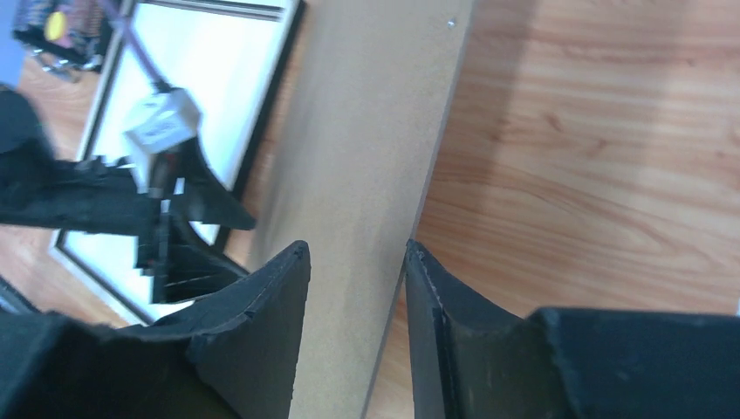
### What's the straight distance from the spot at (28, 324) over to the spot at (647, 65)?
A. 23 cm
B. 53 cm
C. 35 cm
C.

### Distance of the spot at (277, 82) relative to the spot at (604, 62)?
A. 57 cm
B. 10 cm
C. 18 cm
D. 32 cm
D.

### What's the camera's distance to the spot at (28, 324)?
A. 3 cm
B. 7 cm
A.

